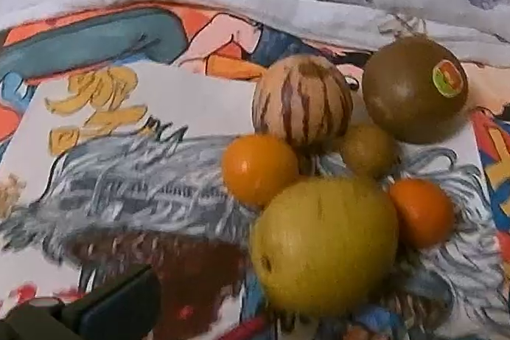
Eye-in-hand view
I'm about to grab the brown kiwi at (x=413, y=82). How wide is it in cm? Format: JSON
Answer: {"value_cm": 5.6}
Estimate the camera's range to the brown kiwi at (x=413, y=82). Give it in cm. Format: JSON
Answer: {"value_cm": 27.8}
